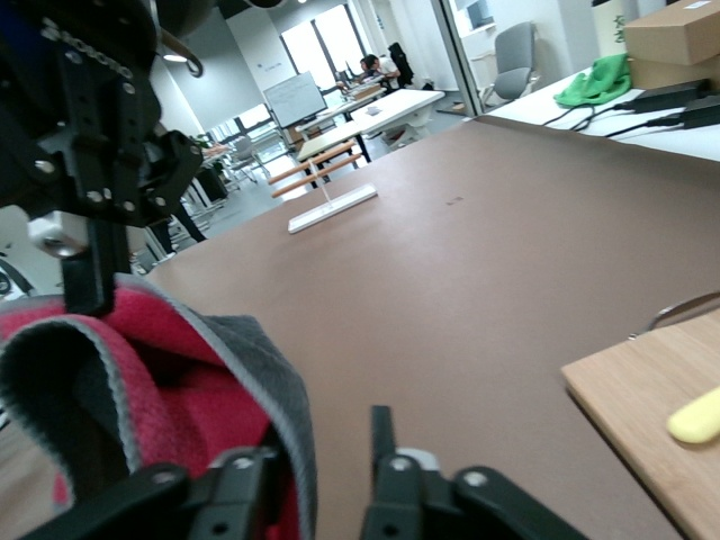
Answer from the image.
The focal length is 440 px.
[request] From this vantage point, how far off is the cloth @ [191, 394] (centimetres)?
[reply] 18.9 cm.
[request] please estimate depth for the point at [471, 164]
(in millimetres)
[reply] 965 mm.
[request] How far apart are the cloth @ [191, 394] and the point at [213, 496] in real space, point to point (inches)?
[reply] 3.7 in.
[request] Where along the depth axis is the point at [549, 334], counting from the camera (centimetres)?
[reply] 40.0 cm.
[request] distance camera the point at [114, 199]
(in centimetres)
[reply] 20.3 cm.
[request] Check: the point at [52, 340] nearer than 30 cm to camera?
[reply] Yes.
